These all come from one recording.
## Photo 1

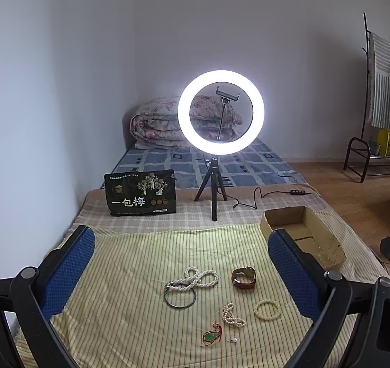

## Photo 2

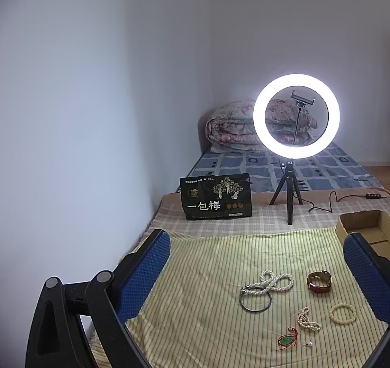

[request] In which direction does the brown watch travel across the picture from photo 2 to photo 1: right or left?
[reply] left
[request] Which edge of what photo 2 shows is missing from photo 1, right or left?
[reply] left
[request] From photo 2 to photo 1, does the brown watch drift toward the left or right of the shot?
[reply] left
